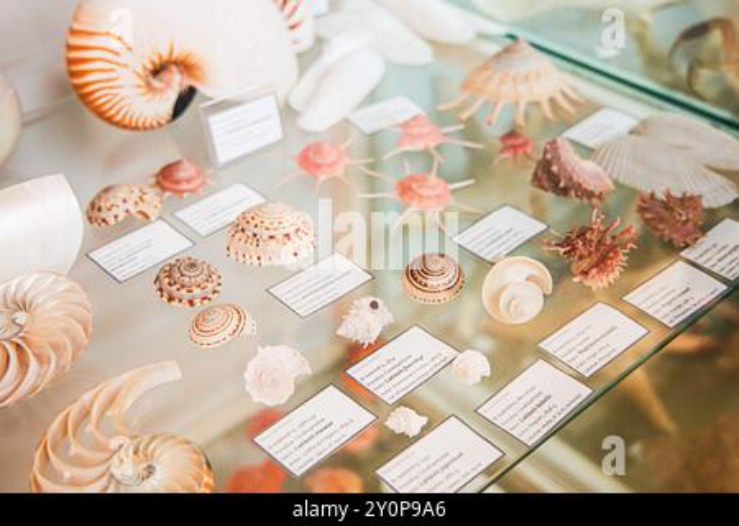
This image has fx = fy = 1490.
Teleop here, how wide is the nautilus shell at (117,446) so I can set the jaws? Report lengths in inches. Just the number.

4.5

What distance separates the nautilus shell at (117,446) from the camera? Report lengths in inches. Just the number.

42.2

